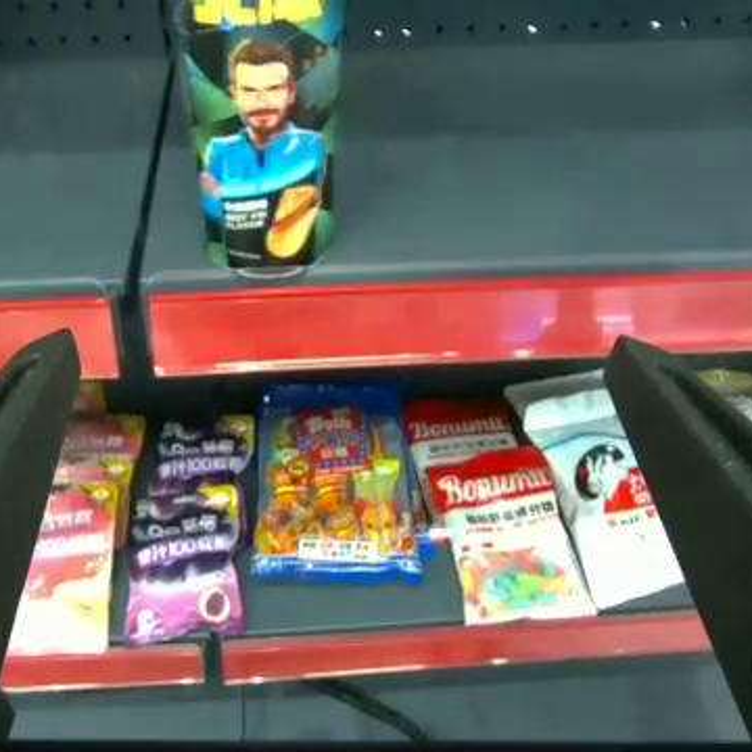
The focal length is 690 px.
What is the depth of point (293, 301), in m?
0.329
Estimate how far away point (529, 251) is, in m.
0.340
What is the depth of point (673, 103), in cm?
47.0
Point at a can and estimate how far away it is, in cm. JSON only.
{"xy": [262, 44], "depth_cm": 25.5}
